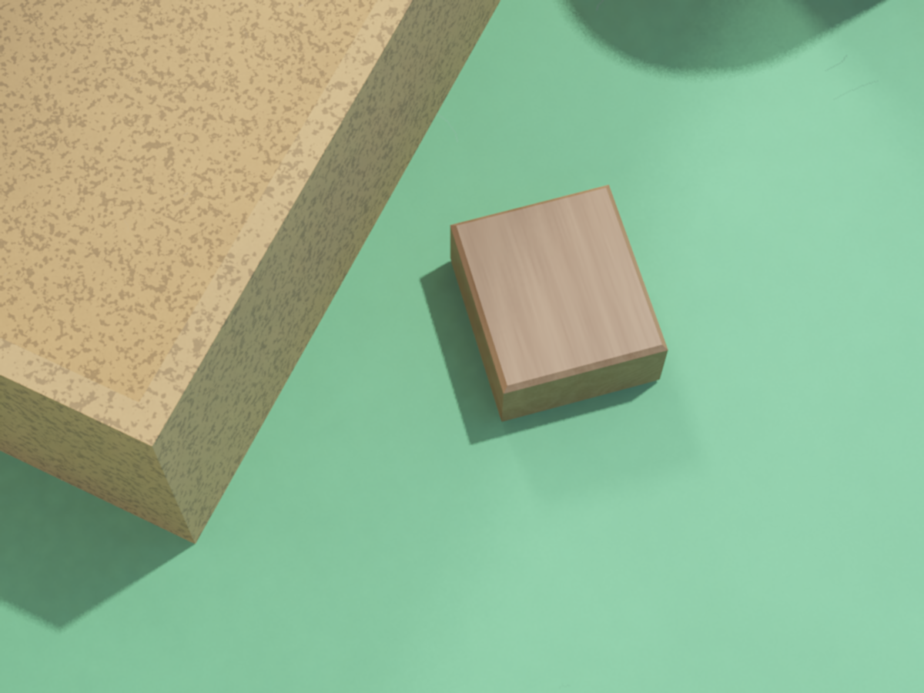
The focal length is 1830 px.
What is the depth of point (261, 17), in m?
0.54
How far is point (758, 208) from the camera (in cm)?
51.5
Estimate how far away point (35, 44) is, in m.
0.53
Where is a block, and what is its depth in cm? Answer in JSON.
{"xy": [557, 302], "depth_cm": 47.7}
